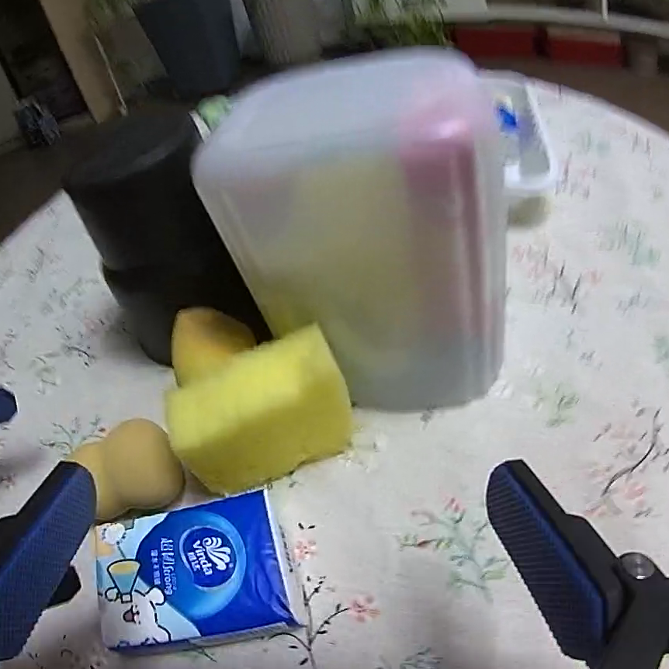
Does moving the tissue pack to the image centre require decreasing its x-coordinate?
No.
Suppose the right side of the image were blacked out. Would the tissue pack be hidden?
No.
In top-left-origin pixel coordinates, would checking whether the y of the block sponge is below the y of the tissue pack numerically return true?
Yes.
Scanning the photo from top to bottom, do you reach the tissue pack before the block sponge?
No.
